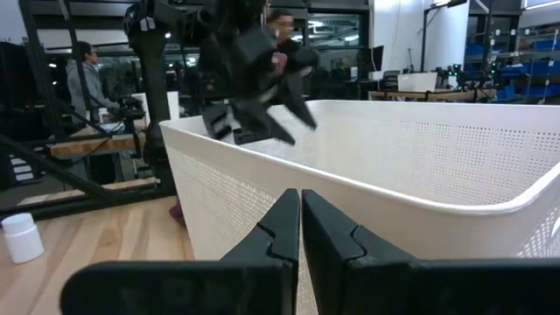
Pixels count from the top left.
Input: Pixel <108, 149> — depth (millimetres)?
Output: 1516 mm
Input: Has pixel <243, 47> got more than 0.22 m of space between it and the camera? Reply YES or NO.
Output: YES
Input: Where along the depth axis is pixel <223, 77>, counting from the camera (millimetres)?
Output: 394 mm
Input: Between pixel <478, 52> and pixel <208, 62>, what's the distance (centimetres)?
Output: 485.3 cm
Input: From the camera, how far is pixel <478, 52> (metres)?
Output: 4.026 m
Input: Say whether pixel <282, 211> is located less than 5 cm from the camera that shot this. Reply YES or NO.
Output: NO
